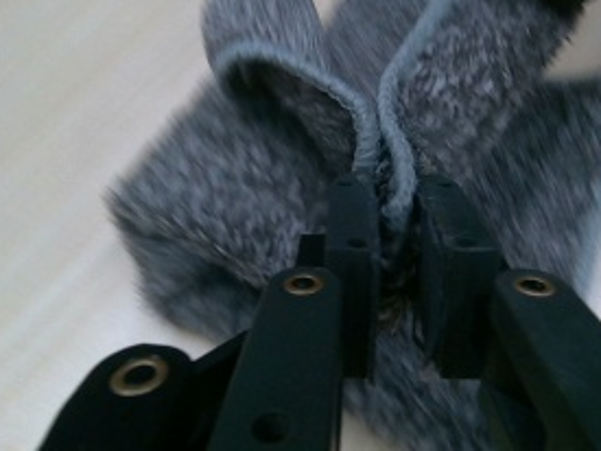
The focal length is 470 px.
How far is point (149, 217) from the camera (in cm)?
12.7
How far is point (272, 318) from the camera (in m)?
0.07
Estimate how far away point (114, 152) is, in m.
0.19
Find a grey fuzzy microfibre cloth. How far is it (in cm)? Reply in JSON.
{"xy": [392, 95], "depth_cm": 13.6}
